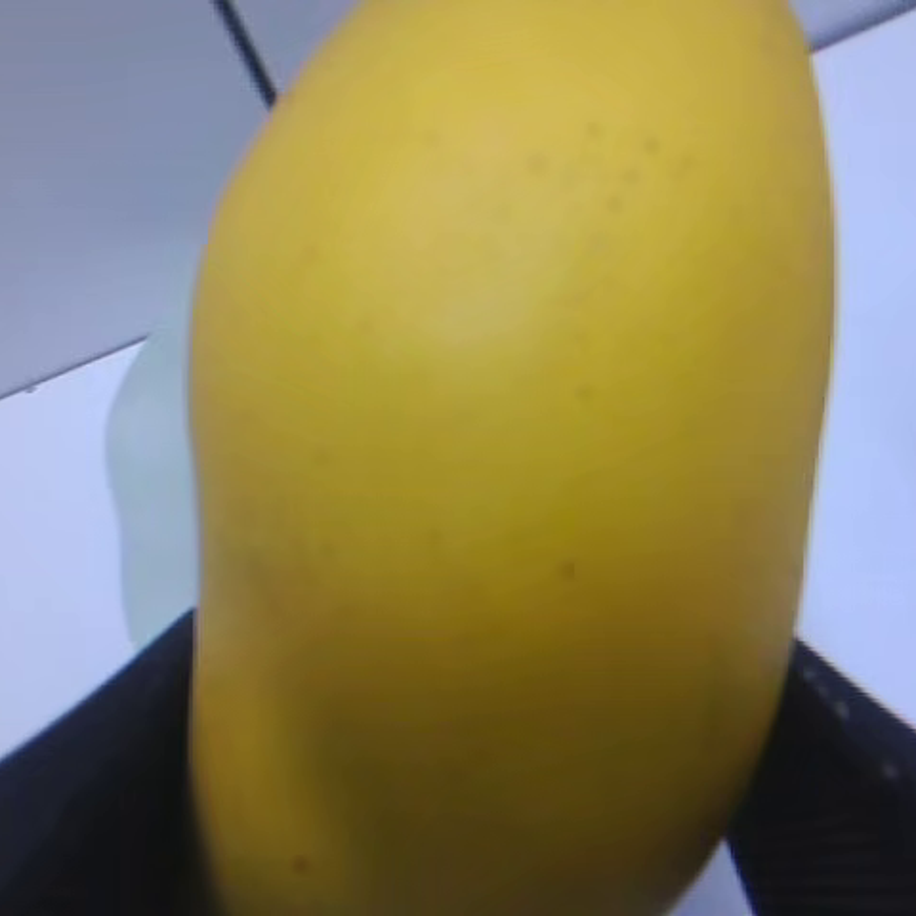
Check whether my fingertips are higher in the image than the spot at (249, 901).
Yes.
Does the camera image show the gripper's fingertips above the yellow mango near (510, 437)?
No.
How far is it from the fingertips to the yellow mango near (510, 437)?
Around 66 millimetres.
